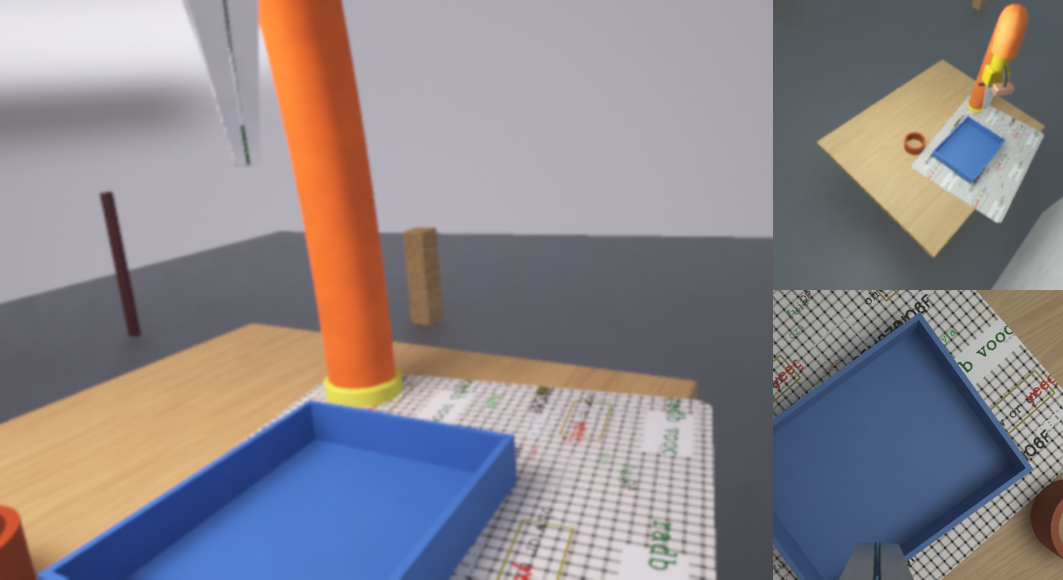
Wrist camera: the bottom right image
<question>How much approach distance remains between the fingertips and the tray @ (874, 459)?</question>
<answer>0.275m from the fingertips.</answer>
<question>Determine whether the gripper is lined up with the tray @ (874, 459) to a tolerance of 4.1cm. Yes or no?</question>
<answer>yes</answer>
